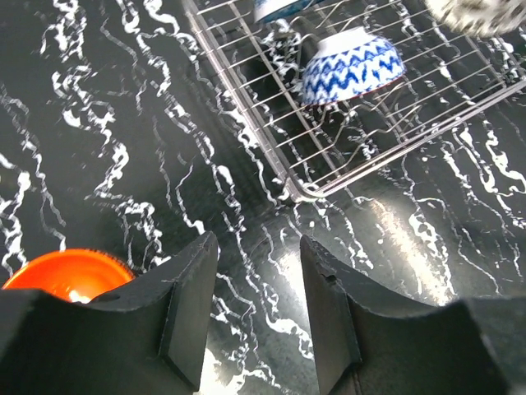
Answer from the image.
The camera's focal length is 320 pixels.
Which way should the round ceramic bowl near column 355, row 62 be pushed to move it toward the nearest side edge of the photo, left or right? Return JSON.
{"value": "right"}
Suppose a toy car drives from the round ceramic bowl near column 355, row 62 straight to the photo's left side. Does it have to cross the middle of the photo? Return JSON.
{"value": "yes"}
